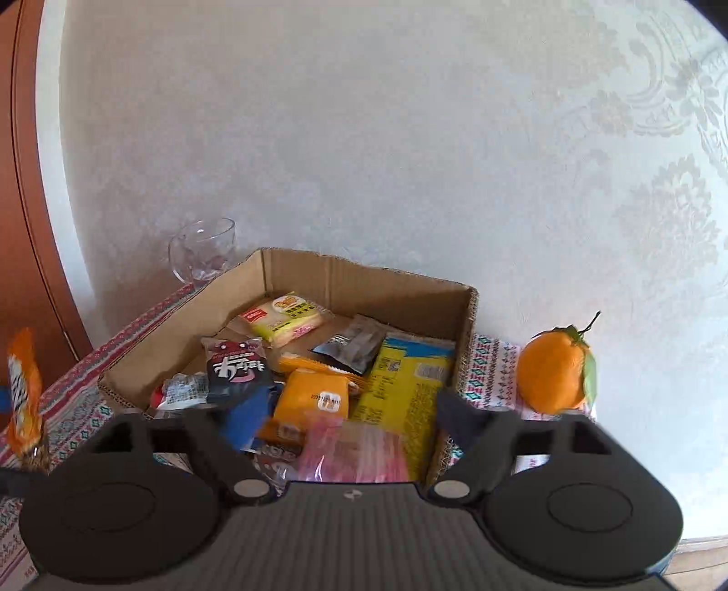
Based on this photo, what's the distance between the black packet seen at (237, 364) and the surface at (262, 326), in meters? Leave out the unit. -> 0.071
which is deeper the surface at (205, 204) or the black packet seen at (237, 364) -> surface at (205, 204)
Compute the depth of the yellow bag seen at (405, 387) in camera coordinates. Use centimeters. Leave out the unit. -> 27.6
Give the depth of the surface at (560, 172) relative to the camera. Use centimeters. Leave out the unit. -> 27.0
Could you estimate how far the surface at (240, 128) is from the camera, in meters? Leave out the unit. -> 0.378
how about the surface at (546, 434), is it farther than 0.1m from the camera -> no
